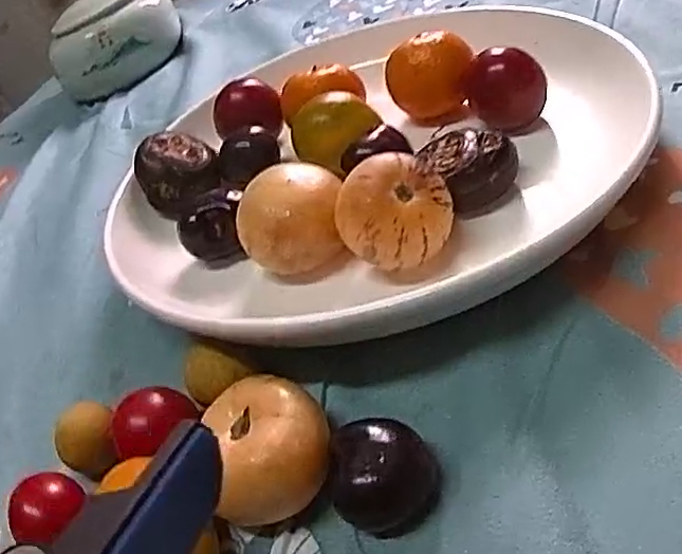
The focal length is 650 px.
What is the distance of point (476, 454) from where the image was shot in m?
0.18

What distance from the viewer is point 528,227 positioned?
0.767 ft

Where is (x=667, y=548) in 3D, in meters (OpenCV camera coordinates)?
(0.078, 0.069, 0.136)

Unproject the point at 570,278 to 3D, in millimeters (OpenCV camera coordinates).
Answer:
(79, 1, 216)

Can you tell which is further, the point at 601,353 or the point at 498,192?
the point at 498,192

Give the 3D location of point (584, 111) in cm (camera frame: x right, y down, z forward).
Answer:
(11.0, -7.6, 27.6)

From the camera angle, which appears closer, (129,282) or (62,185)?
(129,282)

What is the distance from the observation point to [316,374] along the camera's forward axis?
0.732 feet

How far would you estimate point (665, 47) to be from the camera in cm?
30.3

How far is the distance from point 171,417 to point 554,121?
0.21 metres

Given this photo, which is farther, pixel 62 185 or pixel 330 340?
pixel 62 185

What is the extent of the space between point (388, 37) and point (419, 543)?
302 millimetres

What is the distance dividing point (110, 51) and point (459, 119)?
0.38m

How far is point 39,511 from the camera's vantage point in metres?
0.19

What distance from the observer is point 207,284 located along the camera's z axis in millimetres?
272

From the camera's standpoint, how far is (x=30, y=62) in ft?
4.83

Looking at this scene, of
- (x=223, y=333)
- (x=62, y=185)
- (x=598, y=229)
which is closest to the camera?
(x=223, y=333)

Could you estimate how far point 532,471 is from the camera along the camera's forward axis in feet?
0.56

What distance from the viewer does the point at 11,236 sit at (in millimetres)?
407

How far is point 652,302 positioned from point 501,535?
92 millimetres

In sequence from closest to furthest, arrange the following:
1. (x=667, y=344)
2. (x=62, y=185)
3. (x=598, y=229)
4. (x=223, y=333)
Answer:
(x=667, y=344), (x=223, y=333), (x=598, y=229), (x=62, y=185)

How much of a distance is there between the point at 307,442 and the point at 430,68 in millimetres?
193

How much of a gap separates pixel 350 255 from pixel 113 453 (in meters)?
0.12
